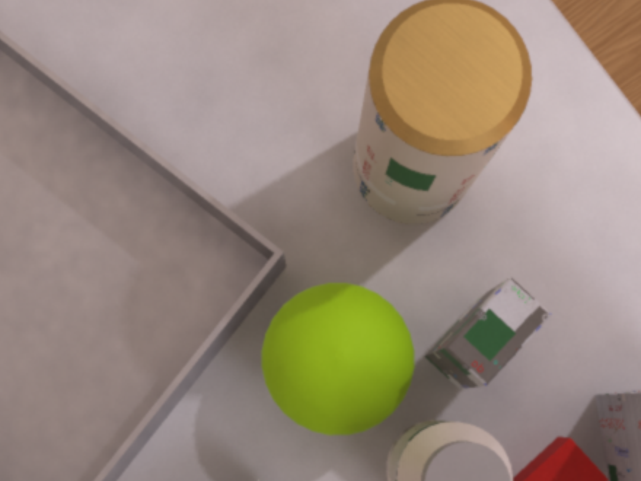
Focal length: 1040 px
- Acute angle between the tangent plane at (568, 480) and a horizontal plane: 0 deg
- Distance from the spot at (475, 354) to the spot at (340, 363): 5.1 centimetres
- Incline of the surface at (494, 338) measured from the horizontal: 0 deg
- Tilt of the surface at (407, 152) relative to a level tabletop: 90 deg
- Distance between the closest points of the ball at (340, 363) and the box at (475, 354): 0.8 centimetres
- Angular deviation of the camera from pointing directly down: 9 deg
